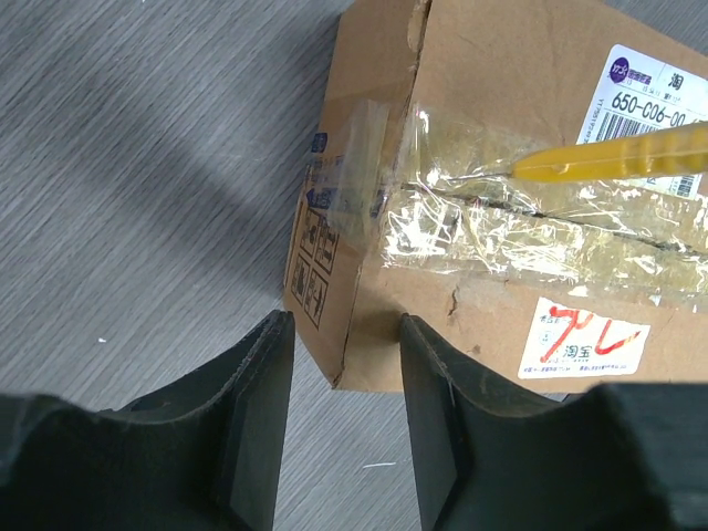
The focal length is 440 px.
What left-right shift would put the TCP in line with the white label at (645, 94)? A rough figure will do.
Estimate: 4 inches to the right.
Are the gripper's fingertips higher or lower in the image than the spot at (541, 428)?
The gripper's fingertips are higher in the image.
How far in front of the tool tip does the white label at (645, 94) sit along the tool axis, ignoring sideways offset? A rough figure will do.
3 inches or so.
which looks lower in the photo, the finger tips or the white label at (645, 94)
The finger tips are lower in the photo.
